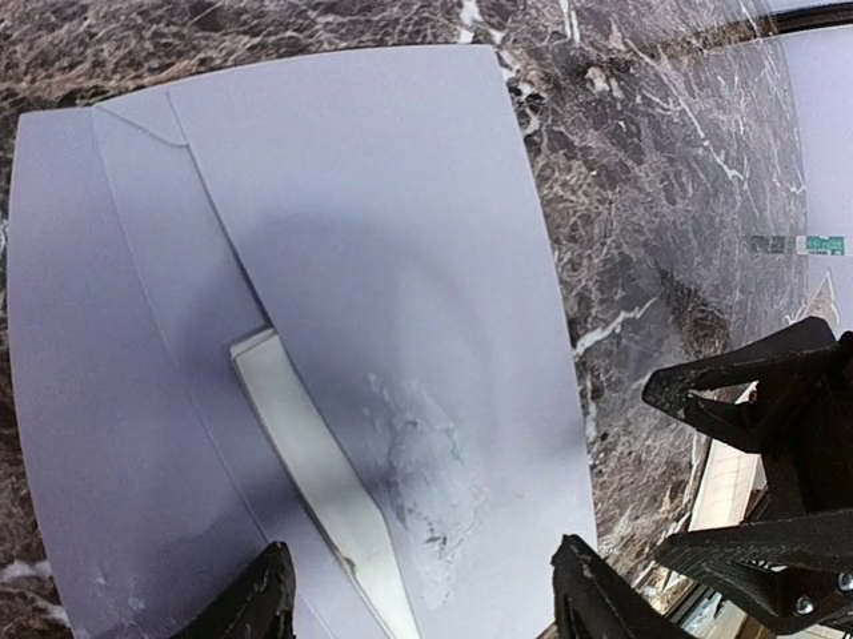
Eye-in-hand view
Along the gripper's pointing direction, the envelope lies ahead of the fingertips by 39 mm.
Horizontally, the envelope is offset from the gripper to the left.
